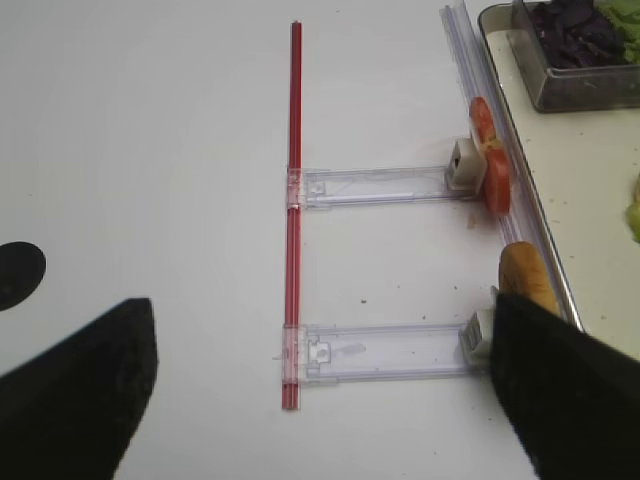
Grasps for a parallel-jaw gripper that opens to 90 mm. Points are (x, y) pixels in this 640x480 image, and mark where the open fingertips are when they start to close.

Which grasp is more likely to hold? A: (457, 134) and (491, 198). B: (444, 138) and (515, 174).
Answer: B

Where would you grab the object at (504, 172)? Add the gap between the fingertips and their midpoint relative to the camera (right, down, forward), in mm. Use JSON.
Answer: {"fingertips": [[426, 143], [527, 177]], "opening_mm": 78, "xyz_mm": [117, -44, 374]}

